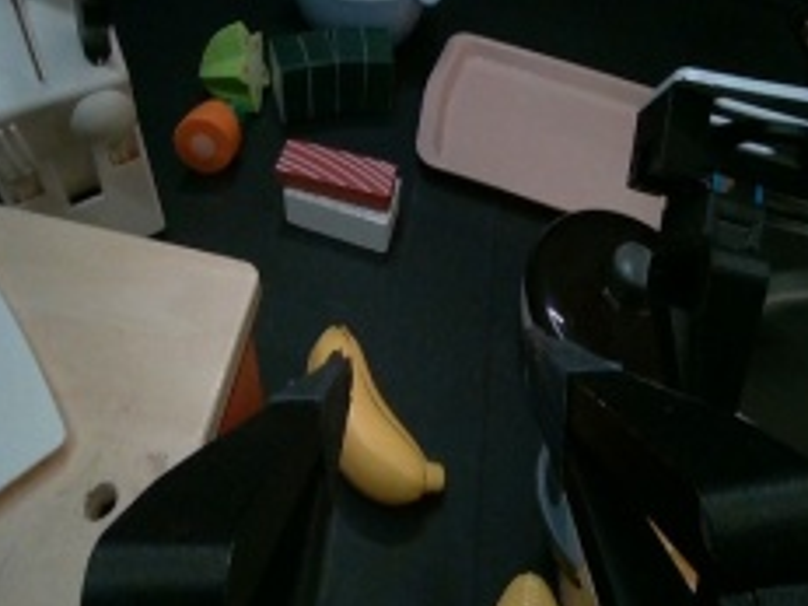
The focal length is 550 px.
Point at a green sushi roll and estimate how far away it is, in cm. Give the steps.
Position in the image: (323, 68)
Edge pixels: (270, 83), (392, 68)
Size in the image = √((392 − 270)² + (83 − 68)²) = 123 px
True size ≈ 9.3 cm
Depth = focal length × true size ÷ size in the image = 550 × 9.3 ÷ 123 = 41.6 cm
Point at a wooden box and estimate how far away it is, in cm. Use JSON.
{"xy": [85, 355], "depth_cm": 18.0}
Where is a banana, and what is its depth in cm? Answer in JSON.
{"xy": [372, 418], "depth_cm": 27.4}
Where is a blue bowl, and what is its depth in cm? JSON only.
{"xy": [355, 15], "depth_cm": 45.6}
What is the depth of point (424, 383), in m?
0.328
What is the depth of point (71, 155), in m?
0.283
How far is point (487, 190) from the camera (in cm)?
42.4
